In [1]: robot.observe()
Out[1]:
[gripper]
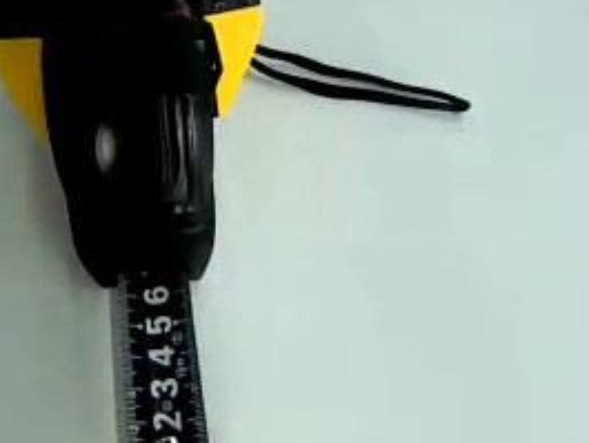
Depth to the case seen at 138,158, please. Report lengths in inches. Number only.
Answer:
4.4
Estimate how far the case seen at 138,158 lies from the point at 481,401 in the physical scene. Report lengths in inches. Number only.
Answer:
5.5
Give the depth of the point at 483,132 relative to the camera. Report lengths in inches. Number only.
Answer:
8.9
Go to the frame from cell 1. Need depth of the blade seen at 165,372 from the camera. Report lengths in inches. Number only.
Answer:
4.9
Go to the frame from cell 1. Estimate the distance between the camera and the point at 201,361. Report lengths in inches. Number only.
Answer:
5.6
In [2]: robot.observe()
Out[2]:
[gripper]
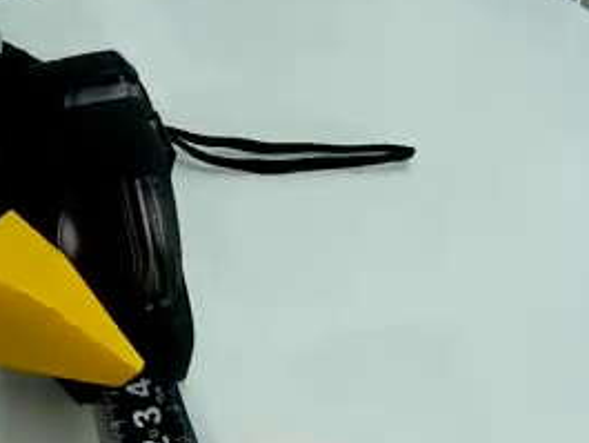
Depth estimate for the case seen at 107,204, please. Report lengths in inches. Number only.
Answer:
3.9
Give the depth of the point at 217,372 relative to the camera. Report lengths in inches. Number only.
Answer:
5.6
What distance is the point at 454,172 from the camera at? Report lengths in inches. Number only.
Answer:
9.4
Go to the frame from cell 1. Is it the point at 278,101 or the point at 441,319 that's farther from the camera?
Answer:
point at 278,101
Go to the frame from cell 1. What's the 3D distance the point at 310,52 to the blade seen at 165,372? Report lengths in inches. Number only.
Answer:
6.9
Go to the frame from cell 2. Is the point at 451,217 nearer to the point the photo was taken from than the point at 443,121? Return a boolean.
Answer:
true
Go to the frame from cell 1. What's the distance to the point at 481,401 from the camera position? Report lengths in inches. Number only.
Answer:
6.0
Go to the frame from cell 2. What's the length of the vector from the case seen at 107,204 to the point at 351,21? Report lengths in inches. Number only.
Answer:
13.8
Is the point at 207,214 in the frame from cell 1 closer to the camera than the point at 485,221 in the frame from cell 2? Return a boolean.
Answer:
true
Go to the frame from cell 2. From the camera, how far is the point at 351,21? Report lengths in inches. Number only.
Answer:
15.3
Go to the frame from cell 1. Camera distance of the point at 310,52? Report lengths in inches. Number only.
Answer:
9.1
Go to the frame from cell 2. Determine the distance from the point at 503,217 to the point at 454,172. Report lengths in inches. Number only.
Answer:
1.4
